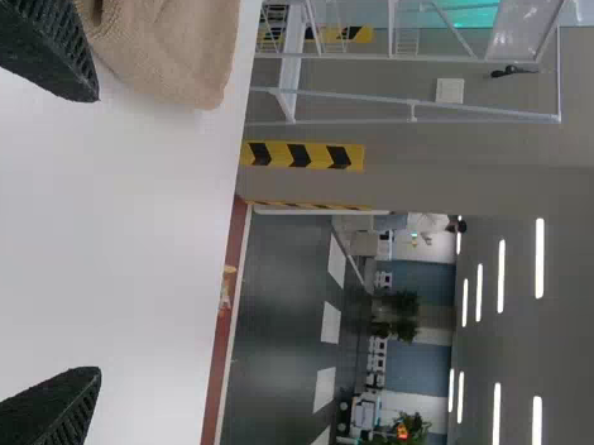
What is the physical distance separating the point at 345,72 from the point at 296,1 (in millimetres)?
451

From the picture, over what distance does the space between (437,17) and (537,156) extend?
80.2cm

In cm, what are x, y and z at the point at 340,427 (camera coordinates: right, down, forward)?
(80.1, 378.8, 905.2)

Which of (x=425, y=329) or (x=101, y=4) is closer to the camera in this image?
(x=101, y=4)

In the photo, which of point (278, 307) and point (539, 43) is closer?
point (539, 43)

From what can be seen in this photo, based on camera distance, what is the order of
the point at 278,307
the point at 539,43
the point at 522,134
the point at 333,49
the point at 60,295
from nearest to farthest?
the point at 60,295 < the point at 539,43 < the point at 522,134 < the point at 333,49 < the point at 278,307

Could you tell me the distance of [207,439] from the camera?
280.1 cm

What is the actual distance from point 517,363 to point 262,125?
19.511 ft

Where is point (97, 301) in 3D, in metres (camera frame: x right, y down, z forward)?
(-0.141, 0.056, 0.351)

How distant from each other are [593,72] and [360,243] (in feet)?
21.218

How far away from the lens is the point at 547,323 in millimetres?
5697

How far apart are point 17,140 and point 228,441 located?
3.243 meters

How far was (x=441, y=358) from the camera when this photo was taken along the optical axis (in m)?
11.065

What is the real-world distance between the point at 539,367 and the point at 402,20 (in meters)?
5.072

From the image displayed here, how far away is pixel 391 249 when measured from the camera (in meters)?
11.589

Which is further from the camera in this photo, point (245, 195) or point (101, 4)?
point (245, 195)

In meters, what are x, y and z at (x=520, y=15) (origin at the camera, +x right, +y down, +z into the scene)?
(0.714, -0.664, 1.589)

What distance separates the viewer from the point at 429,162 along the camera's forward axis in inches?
86.86

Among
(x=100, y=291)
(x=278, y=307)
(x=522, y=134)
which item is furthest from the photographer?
(x=278, y=307)

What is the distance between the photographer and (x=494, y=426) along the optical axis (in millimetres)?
7812

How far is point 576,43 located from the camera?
7.152ft

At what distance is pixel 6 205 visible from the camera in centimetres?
26.6

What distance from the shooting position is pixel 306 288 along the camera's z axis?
5417 millimetres
